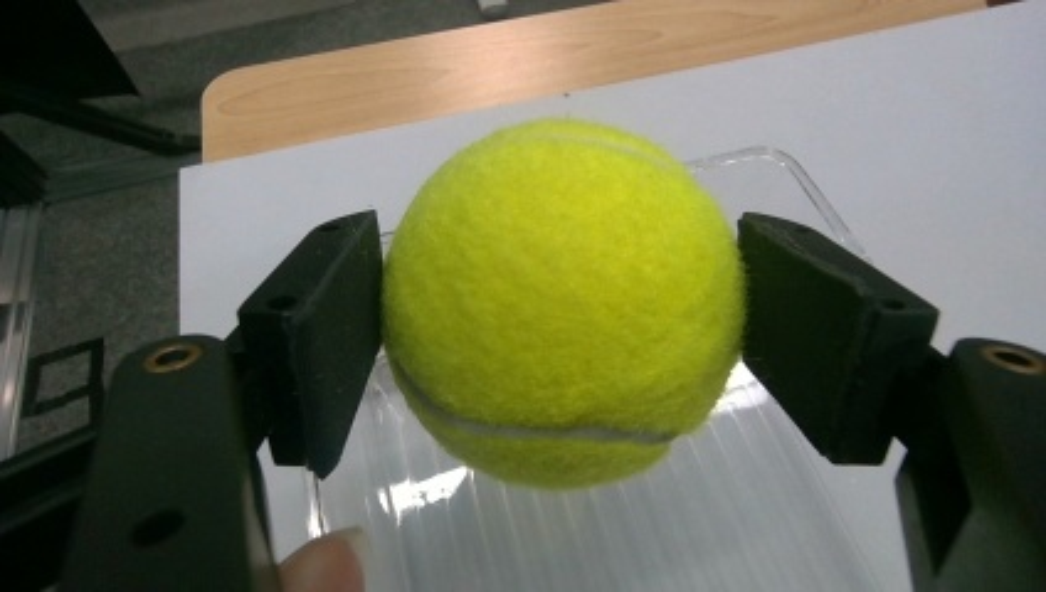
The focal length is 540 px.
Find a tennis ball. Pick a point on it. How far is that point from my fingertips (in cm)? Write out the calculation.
Where the fingertips would meet: pixel (546, 273), depth ≈ 10.8 cm
Tennis ball: pixel (563, 287), depth ≈ 6.6 cm
Ahead = object depth - fingertip depth = 6.6 - 10.8 = -4.2 cm
Right of the fingertips ≈ 0.0 cm
Down from the fingertips ≈ 0.4 cm
Straight-line distance = sqrt(ahead^2 + right^2 + down^2) = sqrt((-4.2)^2 + 0.0^2 + 0.4^2) = 4.2 cm
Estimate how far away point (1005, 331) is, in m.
0.224
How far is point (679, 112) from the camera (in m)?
0.286
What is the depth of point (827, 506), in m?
0.187
